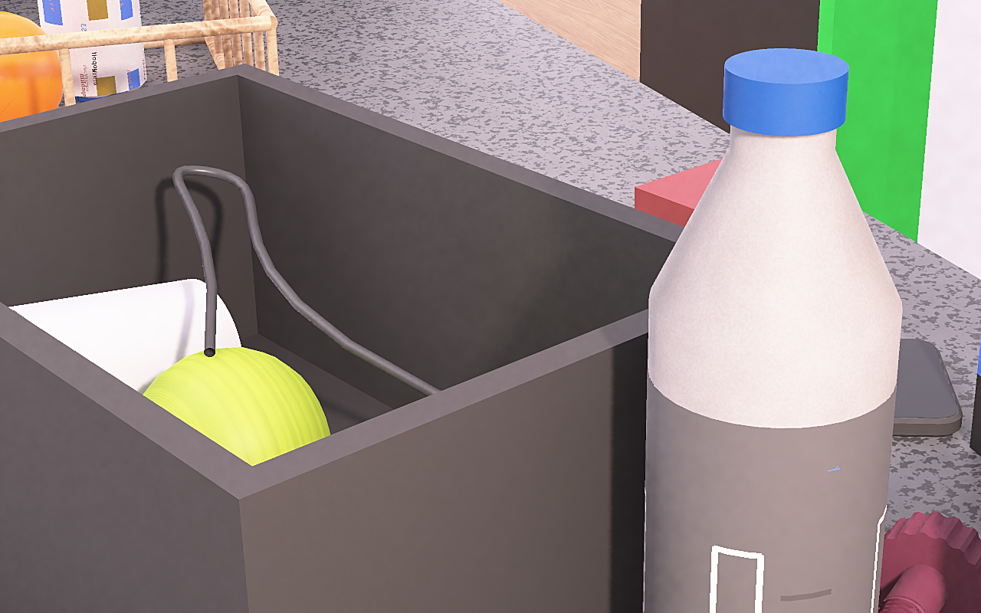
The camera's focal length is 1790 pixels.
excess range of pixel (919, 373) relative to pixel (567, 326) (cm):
10.9
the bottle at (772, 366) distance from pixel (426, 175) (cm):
24.3
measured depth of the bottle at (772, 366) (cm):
43.5
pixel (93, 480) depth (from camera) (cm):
48.3
